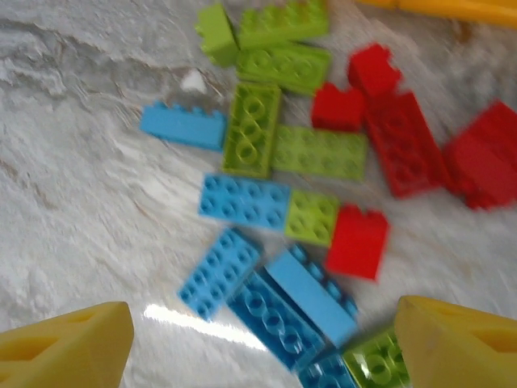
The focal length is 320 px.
A sideways reach starts at the green brick seen at (x=255, y=105) and ends at the lime brick seen at (x=333, y=153). Which image direction is that, right or left? right
In a top-to-bottom list of what's in the photo, would the green brick seen at (x=255, y=105) be placed ahead of the blue brick seen at (x=230, y=259)? yes
Moving a pointer leftward across the image, is the lime brick seen at (x=333, y=153) reached after the green brick seen at (x=255, y=105)? no
